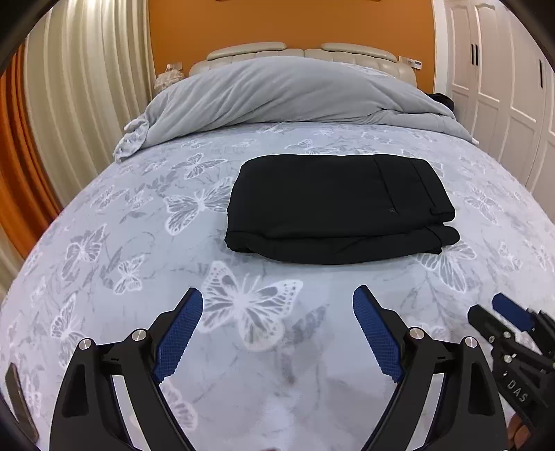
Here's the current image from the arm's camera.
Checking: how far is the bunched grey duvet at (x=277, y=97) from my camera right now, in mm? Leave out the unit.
648
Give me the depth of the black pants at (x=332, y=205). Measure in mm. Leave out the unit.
272
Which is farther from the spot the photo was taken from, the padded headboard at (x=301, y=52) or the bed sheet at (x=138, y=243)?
padded headboard
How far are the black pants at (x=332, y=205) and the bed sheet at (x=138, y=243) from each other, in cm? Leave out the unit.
30.0
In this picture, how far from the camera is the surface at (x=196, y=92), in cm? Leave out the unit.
63.6
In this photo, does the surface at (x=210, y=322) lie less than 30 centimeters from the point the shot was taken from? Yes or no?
yes
